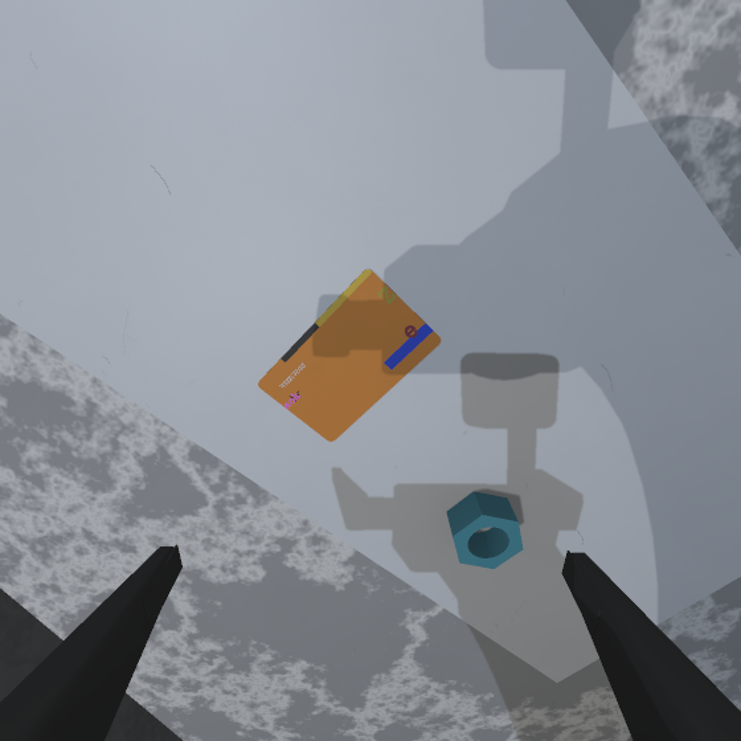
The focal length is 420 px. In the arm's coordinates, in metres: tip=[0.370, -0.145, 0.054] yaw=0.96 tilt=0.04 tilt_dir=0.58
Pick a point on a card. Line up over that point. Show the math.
Card: pixel (349, 357)
Going straight down, the gripper lands at: (366, 380)
Error right in the image ≈ -0.008 m
Error up in the image ≈ 0.013 m
Image right, in the arm's axes = (cos(yaw), sin(yaw)) = (cos(0.96), sin(0.96)) = (0.574, 0.819)
Image up, in the arm's axes = (-sin(yaw), cos(yaw)) = (-0.819, 0.574)
Move = error right · image right + error up · image up = -0.008 · (0.574, 0.819) + 0.013 · (-0.819, 0.574) = (-0.015, 0.001) m
Target = tip + move = (0.370, -0.145) + (-0.015, 0.001) = (0.355, -0.144) m
Distance to move = √((-0.015)² + 0.001²) = 0.015 m
Lined up already (within 0.02 m)? 0.015 < 0.02, so yes
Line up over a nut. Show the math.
Nut: pixel (490, 540)
Going straight down, the gripper lands at: (366, 380)
Error right in the image ≈ 0.077 m
Error up in the image ≈ -0.107 m
Image right, in the arm's axes = (cos(yaw), sin(yaw)) = (cos(0.96), sin(0.96)) = (0.574, 0.819)
Image up, in the arm's axes = (-sin(yaw), cos(yaw)) = (-0.819, 0.574)
Move = error right · image right + error up · image up = 0.077 · (0.574, 0.819) + (-0.107) · (-0.819, 0.574) = (0.132, 0.002) m
Target = tip + move = (0.370, -0.145) + (0.132, 0.002) = (0.502, -0.143) m
Distance to move = √(0.132² + 0.002²) = 0.132 m
Lined up already (within 0.02 m)? 0.132 ≥ 0.02, so no
